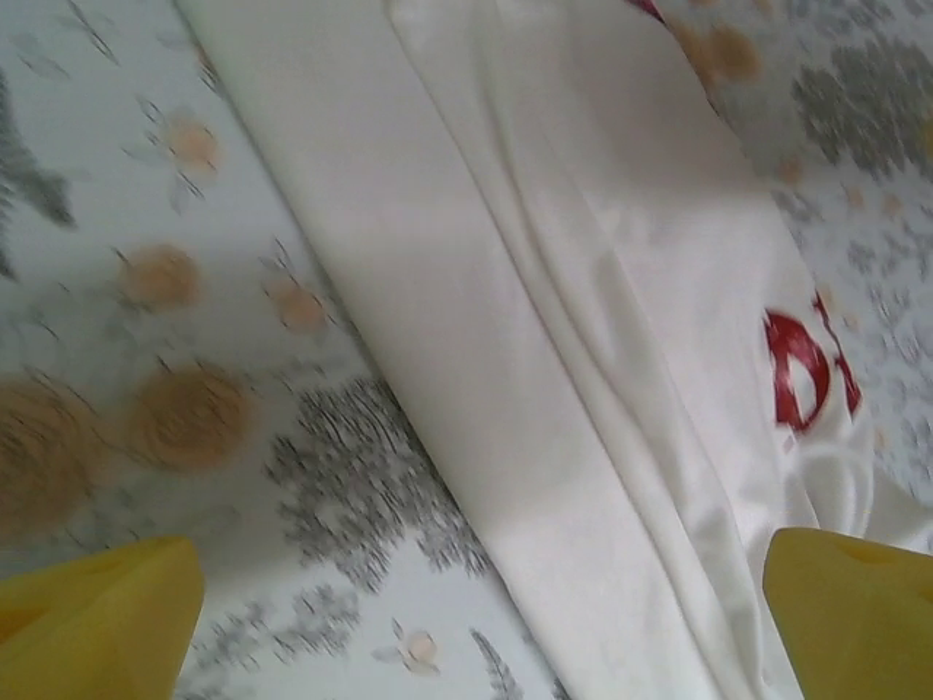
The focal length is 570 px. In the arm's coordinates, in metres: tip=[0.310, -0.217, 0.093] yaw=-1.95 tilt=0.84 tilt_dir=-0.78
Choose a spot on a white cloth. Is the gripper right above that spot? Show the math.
White cloth: pixel (556, 248)
Going straight down, the gripper lands at: (377, 547)
Gap right in the image ≈ 0.063 m
Gap up in the image ≈ 0.102 m
Image right, in the arm's axes = (cos(yaw), sin(yaw)) = (cos(-1.95), sin(-1.95)) = (-0.370, -0.929)
Image up, in the arm's axes = (-sin(yaw), cos(yaw)) = (0.929, -0.370)
Move = gap right * image right + gap up * image up = 0.063 * (-0.370, -0.929) + 0.102 * (0.929, -0.370) = (0.071, -0.096) m
Target = tip + move = (0.310, -0.217) + (0.071, -0.096) = (0.381, -0.313) m
Length of the move = sqrt(0.071^2 + (-0.096)^2) = 0.119 m
Lined up (within 0.02 m)? 0.119 >= 0.02, so no
